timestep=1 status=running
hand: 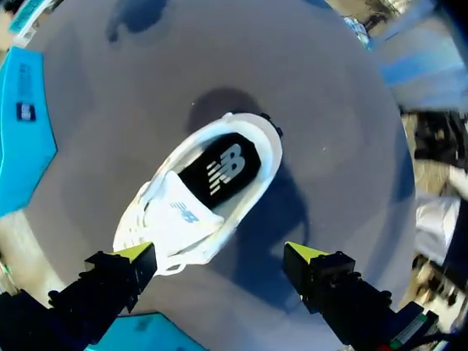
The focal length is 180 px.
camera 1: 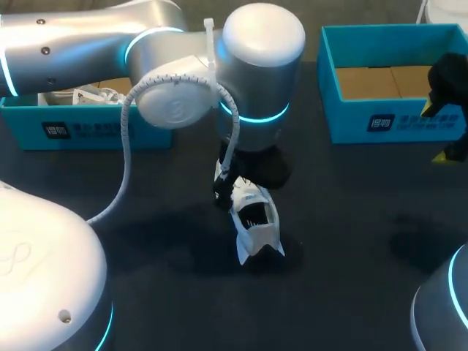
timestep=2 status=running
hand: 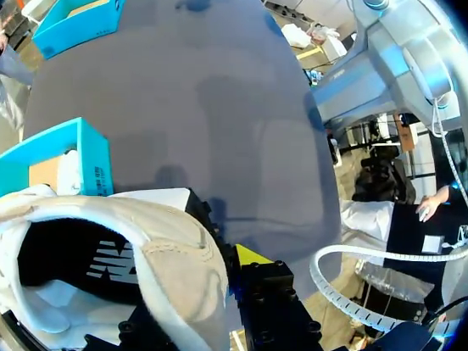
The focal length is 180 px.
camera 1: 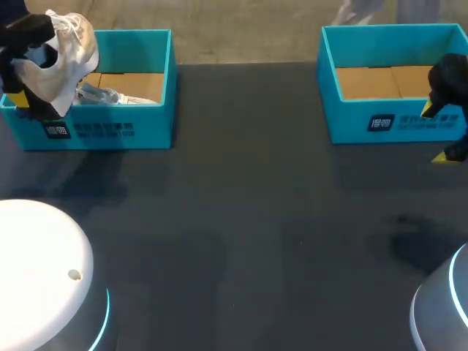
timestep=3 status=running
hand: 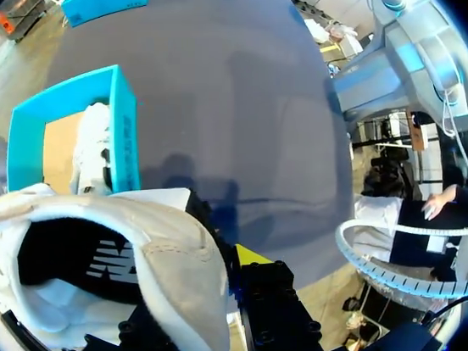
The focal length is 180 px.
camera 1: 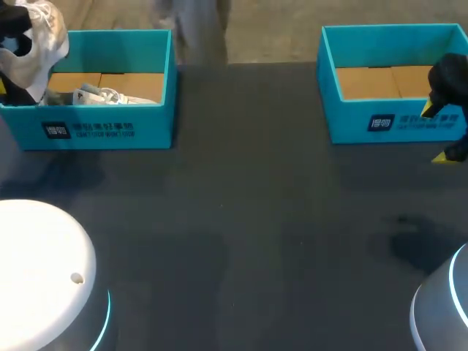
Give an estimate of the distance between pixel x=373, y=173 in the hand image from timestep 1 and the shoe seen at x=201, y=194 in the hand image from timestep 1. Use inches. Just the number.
11.5
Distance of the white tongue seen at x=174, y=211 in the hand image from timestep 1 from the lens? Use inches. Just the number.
6.1
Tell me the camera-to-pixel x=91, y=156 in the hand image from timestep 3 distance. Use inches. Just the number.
9.2
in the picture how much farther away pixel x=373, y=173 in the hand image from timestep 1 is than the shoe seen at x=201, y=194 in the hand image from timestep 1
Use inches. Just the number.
1.9
